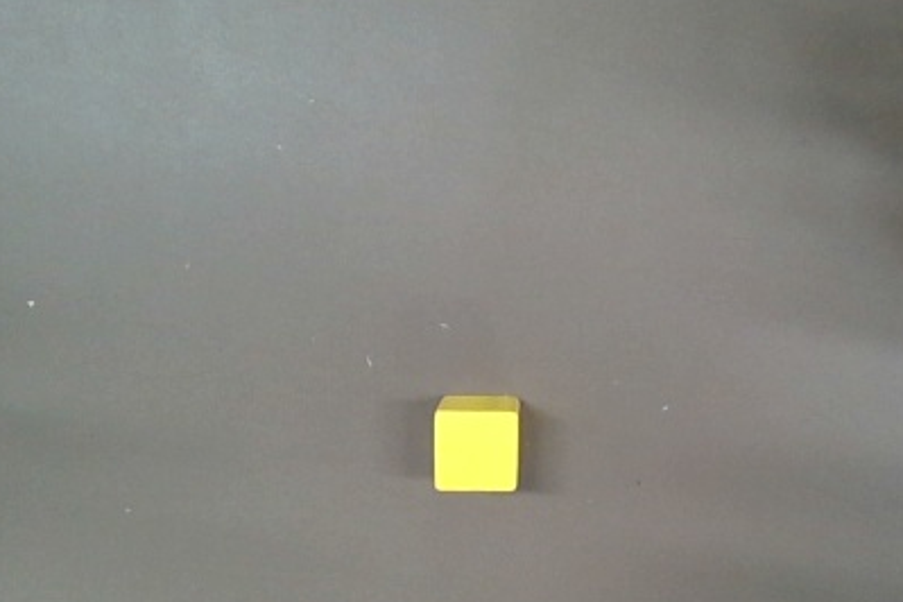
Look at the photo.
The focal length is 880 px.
70 millimeters of clearance, enough for the yellow block located at x=474, y=446? Answer yes or no.

yes

What's the distance from my viewpoint to the yellow block located at x=474, y=446? I need it in mm.

The yellow block located at x=474, y=446 appears at a camera distance of 521 millimeters.

